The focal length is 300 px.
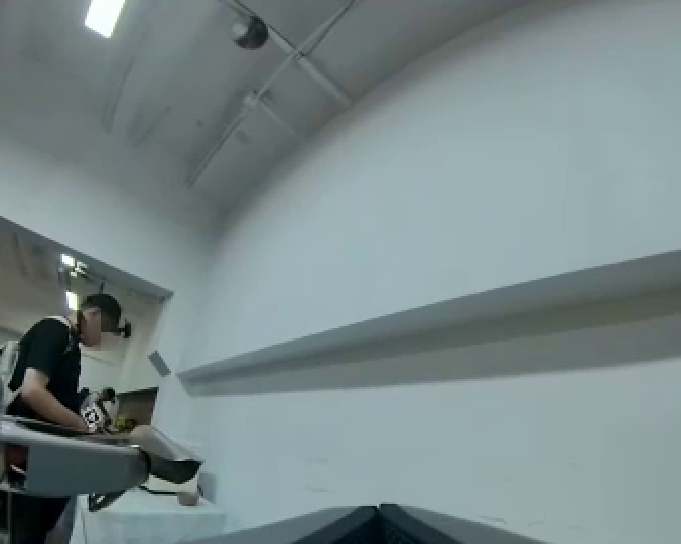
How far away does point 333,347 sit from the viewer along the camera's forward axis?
3.506 ft

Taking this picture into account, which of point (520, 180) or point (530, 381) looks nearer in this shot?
point (530, 381)

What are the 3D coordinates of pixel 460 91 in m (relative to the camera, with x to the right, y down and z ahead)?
(0.434, -0.718, 1.101)

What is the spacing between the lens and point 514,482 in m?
0.474

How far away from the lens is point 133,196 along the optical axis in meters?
2.395

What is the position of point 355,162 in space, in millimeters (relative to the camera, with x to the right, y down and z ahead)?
(61, -496, 1396)

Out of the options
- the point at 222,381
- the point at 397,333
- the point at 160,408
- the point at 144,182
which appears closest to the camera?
the point at 397,333

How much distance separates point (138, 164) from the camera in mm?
2493

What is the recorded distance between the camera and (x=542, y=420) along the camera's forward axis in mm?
507

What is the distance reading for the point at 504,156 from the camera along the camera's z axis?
0.772 meters

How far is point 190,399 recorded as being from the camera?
6.721 ft

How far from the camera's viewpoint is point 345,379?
998 mm

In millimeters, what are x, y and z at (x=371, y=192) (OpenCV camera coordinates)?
(112, -299, 1159)

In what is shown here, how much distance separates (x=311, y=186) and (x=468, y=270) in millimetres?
1148

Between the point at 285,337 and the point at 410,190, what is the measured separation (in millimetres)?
671

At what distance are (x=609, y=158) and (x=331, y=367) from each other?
1.040 metres

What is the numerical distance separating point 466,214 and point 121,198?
8.730ft

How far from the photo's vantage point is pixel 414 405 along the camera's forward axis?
75.6 centimetres

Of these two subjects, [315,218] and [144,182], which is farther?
[144,182]

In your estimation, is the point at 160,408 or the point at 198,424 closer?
the point at 198,424

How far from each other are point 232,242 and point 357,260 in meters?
1.543

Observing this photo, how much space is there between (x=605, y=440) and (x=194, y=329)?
233.4 cm

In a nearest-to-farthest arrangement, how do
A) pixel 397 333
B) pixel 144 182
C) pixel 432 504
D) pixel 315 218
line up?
pixel 432 504 → pixel 397 333 → pixel 315 218 → pixel 144 182
